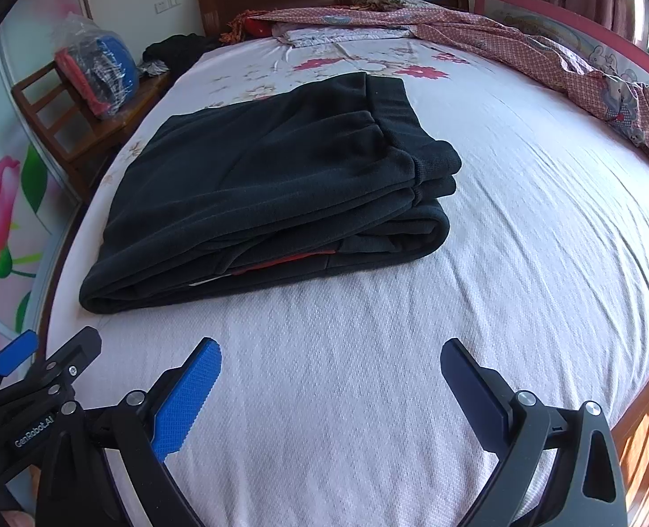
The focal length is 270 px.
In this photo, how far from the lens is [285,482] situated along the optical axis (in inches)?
4.54

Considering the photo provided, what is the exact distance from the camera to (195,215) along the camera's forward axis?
0.155 m

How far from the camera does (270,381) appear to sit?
149 mm

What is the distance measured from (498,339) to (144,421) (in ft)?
0.609

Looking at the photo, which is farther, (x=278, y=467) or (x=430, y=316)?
(x=430, y=316)

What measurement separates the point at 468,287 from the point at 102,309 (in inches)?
11.23

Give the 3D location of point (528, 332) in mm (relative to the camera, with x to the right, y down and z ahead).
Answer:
(139, 47, 145)

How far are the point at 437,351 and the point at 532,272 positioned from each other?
106 millimetres

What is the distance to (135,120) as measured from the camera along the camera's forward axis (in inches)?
26.44

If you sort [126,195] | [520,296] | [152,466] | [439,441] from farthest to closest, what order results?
[126,195] → [520,296] → [439,441] → [152,466]

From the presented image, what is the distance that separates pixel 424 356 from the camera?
0.149 meters

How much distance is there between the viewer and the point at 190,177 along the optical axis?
0.201 m

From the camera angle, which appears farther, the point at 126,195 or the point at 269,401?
the point at 126,195

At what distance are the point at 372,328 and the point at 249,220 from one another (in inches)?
3.73

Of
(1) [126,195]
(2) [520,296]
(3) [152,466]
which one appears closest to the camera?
(3) [152,466]

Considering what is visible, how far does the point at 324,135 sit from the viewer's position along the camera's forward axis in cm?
18.9

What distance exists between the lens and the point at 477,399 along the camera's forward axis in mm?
72

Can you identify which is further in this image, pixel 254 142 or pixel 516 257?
pixel 254 142

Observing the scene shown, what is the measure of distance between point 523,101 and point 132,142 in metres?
0.749

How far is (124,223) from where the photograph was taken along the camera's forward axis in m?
0.180

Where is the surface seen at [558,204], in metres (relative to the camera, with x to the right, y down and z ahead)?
(0.243, -0.063, 0.205)

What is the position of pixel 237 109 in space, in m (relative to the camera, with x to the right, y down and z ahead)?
(-0.089, -0.157, 0.239)

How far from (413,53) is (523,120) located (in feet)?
1.334
